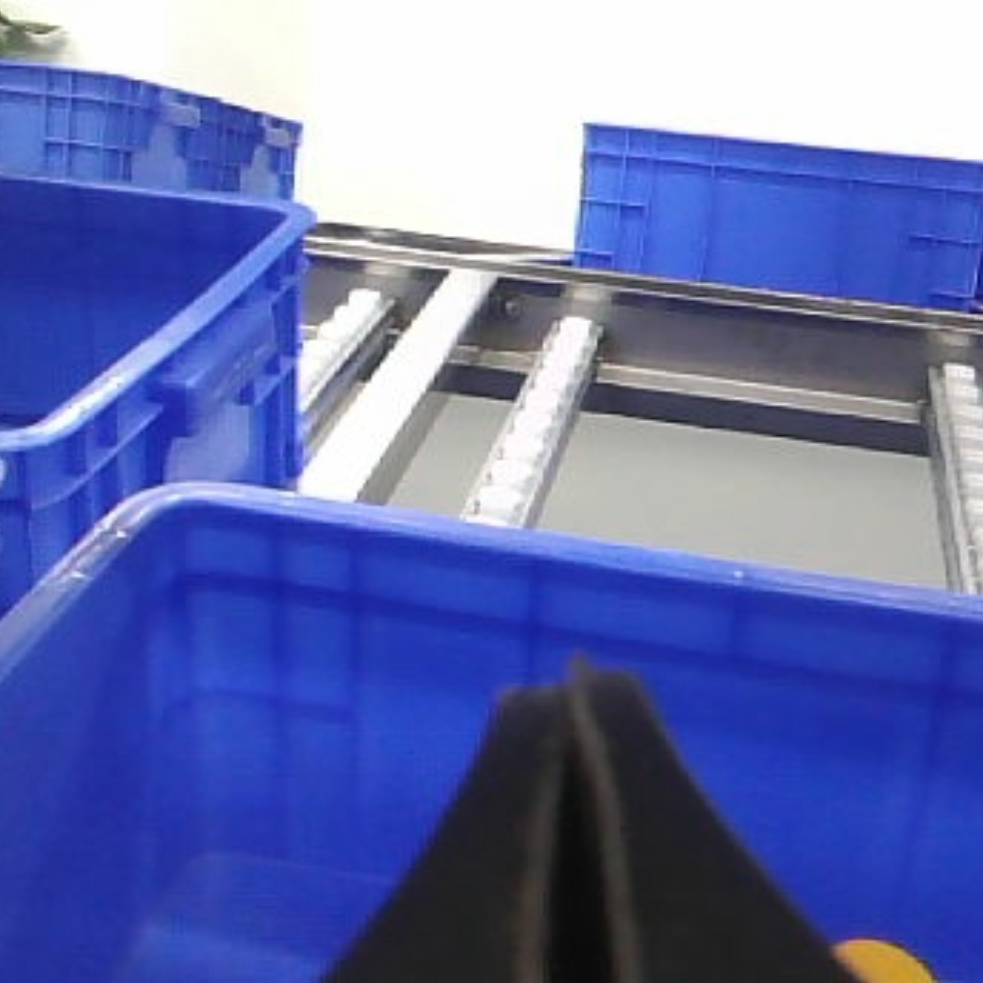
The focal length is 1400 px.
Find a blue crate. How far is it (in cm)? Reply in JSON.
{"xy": [790, 218], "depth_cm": 150.1}
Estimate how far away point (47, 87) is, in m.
1.575
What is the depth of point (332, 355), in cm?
104.8
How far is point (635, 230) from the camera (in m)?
1.523
